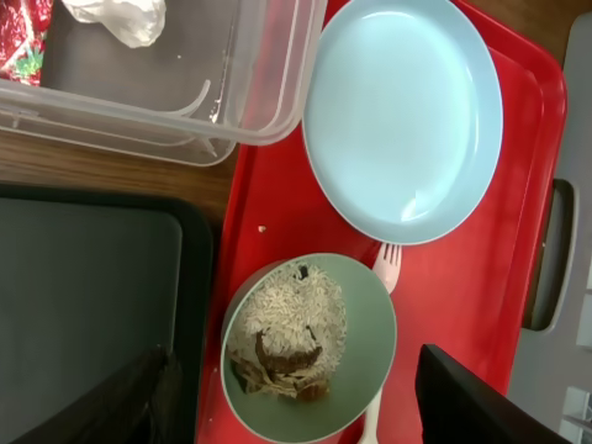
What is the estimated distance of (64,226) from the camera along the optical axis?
8.63 inches

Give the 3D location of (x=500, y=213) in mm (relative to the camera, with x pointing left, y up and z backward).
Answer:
(-188, 7, -366)

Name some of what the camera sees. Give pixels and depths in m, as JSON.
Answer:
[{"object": "red wrapper", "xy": [5, 36], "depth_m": 0.189}]

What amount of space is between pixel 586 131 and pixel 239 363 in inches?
14.38

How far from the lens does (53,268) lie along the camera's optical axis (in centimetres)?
21.9

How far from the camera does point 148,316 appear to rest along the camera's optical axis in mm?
243

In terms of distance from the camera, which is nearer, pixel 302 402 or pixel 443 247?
pixel 302 402

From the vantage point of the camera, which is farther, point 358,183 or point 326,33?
point 358,183

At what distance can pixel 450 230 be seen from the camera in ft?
1.05

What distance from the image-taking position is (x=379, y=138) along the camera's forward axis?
0.30 metres

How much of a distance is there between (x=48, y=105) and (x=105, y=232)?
0.372ft

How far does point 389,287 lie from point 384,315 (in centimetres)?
4.4

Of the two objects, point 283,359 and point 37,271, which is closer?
point 37,271

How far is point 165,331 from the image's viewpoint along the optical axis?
24.8 cm

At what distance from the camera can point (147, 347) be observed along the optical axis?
244mm

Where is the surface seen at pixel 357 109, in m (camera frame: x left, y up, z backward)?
(-0.044, 0.082, -0.290)

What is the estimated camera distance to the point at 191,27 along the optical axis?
23.7cm

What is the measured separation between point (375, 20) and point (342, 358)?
0.24 metres
